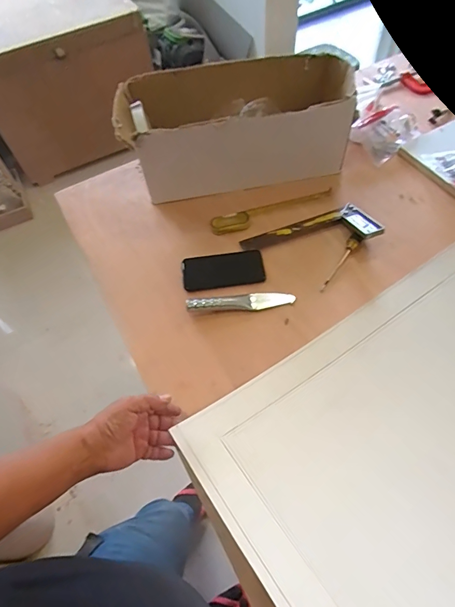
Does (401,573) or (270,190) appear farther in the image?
(270,190)

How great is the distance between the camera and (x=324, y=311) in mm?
705

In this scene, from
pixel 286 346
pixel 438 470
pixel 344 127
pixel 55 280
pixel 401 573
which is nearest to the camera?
pixel 401 573

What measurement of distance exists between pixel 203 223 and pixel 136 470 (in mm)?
932

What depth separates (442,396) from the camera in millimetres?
604

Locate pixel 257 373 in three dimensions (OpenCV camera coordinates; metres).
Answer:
(0.050, 0.117, 0.644)

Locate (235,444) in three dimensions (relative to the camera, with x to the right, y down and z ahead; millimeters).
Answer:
(12, 213, 578)

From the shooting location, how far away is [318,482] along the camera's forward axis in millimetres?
564

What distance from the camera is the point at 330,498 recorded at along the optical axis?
0.552m

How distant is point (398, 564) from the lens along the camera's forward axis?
48.9 centimetres

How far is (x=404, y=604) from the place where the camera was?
0.458m

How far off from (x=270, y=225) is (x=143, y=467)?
0.967 metres

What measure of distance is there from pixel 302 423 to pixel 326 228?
407mm

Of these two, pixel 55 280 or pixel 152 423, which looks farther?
pixel 55 280

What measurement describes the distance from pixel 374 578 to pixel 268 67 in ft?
3.145

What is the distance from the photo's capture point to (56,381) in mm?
1545

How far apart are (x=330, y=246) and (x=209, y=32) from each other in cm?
208.2

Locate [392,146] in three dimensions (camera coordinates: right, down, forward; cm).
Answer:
(39.0, -37.1, 90.4)

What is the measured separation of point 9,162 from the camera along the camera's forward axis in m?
2.085

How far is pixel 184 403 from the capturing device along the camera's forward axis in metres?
0.614

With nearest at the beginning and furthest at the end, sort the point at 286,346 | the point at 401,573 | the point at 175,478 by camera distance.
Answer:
the point at 401,573 → the point at 286,346 → the point at 175,478

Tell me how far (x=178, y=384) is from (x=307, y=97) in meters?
0.737

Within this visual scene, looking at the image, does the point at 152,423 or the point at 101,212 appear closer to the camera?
the point at 152,423
